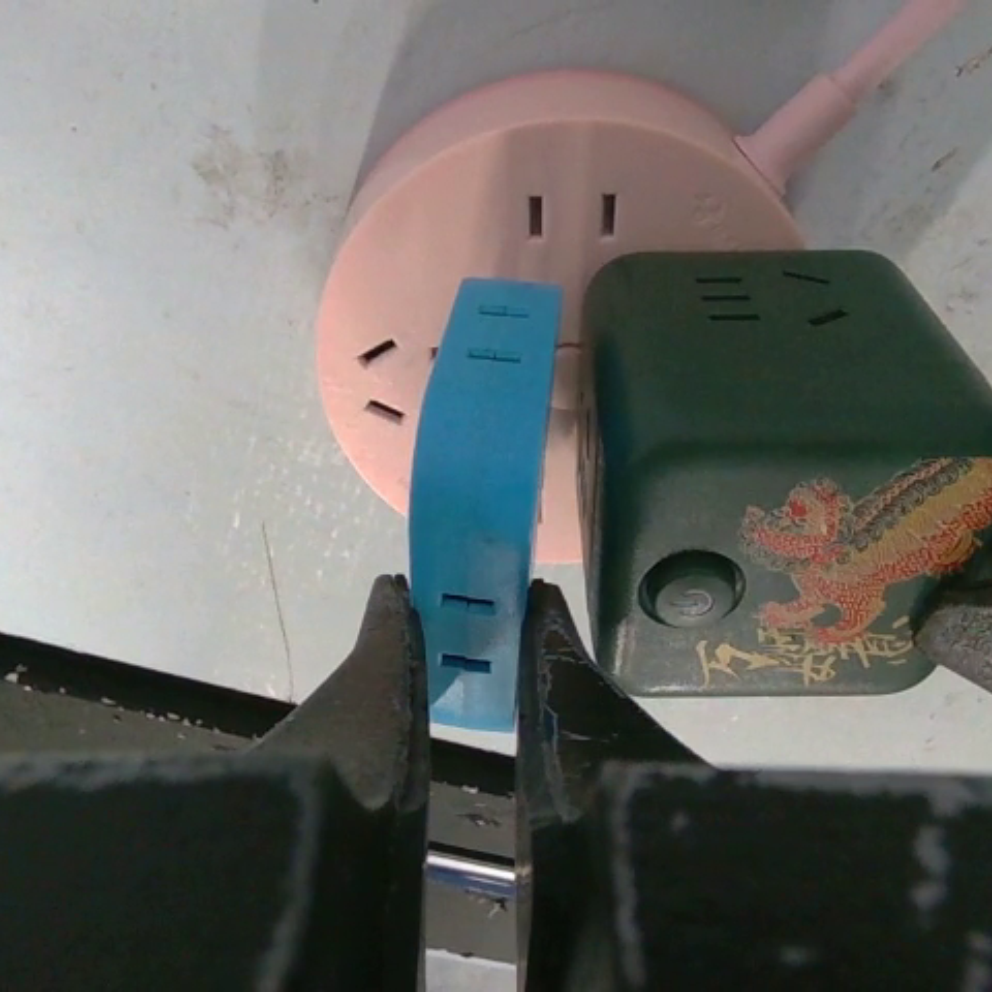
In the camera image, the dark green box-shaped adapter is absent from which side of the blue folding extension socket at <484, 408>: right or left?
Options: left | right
left

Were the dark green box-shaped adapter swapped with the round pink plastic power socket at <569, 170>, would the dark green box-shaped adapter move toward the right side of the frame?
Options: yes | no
no

